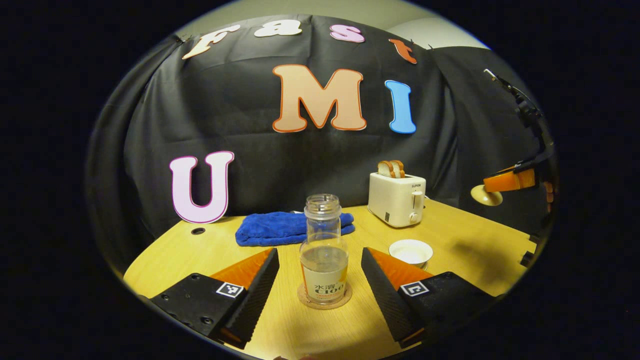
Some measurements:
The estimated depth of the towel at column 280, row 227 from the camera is 15.7 in.
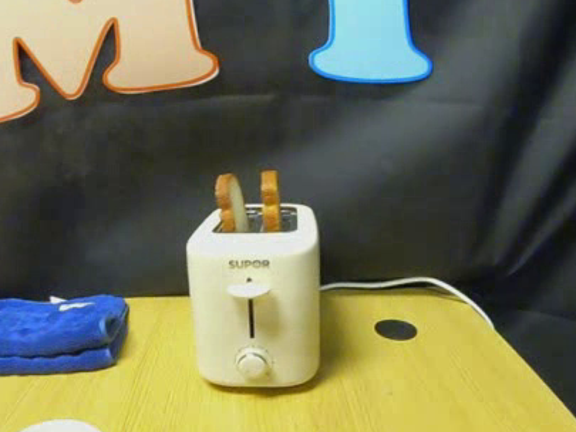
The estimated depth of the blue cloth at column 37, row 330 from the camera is 20.2 in.
